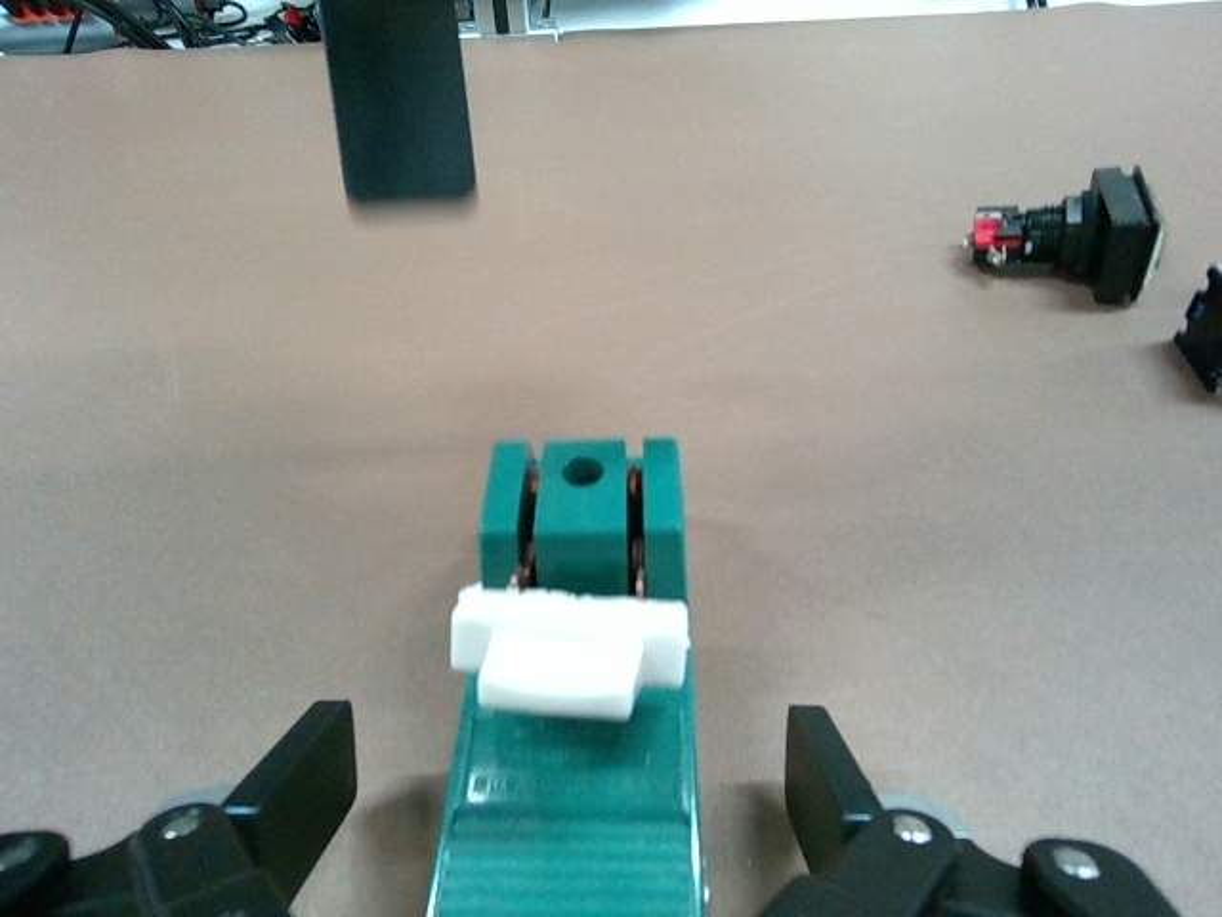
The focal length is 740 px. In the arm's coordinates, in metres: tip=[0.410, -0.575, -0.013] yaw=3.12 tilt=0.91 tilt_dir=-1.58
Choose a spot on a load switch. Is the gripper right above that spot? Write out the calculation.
Load switch: at (575, 824)
Spot straight below the gripper: (570, 746)
Offset right in the picture ≈ 0.005 m
Offset up in the picture ≈ -0.029 m
Picture right, in the arm's axes = (cos(yaw), sin(yaw)) = (cos(3.12), sin(3.12)) = (-1.000, 0.022)
Picture up, in the arm's axes = (-sin(yaw), cos(yaw)) = (-0.022, -1.000)
Move = offset right × picture right + offset up × picture up = 0.005 × (-1.000, 0.022) + (-0.029) × (-0.022, -1.000) = (-0.004, 0.029) m
New position = tip + move = (0.410, -0.575) + (-0.004, 0.029) = (0.406, -0.546) m
Length of the move = √((-0.004)² + 0.029²) = 0.029 m
Lined up (within 0.02 m)? 0.029 ≥ 0.02, so no
